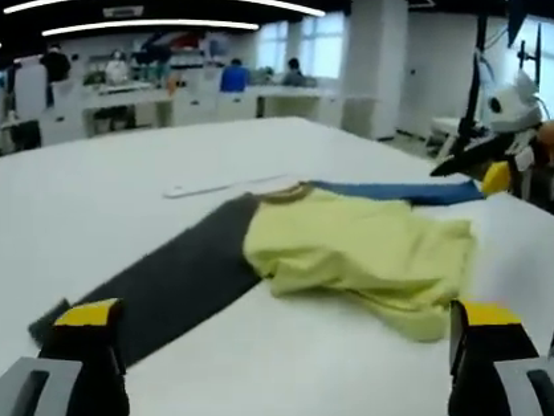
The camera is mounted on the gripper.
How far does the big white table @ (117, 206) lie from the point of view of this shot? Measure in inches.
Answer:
17.1 in.
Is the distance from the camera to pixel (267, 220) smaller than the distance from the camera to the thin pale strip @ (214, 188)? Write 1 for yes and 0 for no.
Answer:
1
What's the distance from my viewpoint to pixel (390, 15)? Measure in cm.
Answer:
336.4 cm.
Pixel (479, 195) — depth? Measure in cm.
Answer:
54.3 cm.
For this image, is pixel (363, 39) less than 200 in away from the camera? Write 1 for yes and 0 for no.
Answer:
1
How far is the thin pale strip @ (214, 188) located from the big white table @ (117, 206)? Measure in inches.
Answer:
7.3 in.
